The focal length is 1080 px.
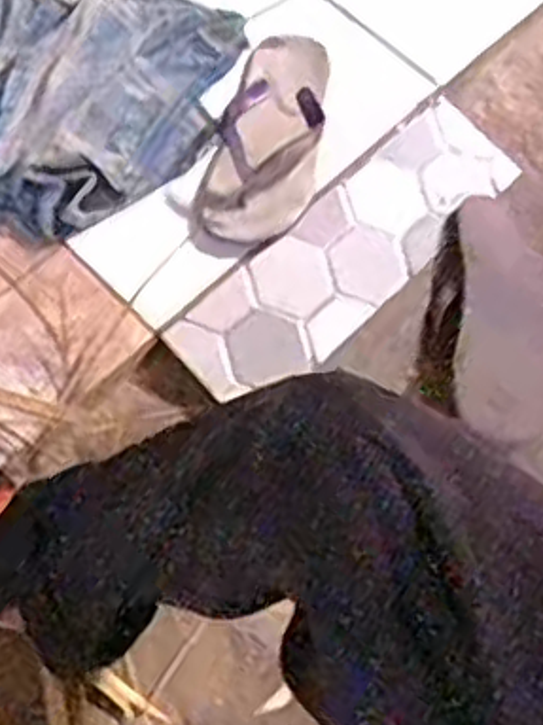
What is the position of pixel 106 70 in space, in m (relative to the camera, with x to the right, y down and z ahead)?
(-0.159, -0.282, 1.016)

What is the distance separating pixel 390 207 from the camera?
1.030m

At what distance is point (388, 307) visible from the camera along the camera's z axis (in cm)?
100.3

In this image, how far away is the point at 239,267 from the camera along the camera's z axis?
989 millimetres

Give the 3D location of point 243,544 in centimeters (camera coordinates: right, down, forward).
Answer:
(-1.7, 10.2, 62.2)

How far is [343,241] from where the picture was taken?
1.010m

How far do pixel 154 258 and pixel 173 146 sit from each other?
0.121 meters

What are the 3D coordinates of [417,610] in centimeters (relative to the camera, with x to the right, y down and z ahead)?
(7.0, 11.9, 54.0)

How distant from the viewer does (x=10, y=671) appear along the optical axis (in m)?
0.876

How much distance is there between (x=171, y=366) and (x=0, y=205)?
22.0 cm

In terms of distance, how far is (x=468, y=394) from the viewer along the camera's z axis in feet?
3.279

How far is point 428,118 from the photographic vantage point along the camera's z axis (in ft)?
3.482

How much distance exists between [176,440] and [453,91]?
0.576m

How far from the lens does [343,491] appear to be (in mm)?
563

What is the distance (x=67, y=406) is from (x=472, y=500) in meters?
0.487

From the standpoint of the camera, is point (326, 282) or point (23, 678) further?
point (326, 282)

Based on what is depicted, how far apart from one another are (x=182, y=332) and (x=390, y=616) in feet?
1.518

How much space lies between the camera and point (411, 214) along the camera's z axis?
103.3 centimetres

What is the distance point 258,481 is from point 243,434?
0.028 m
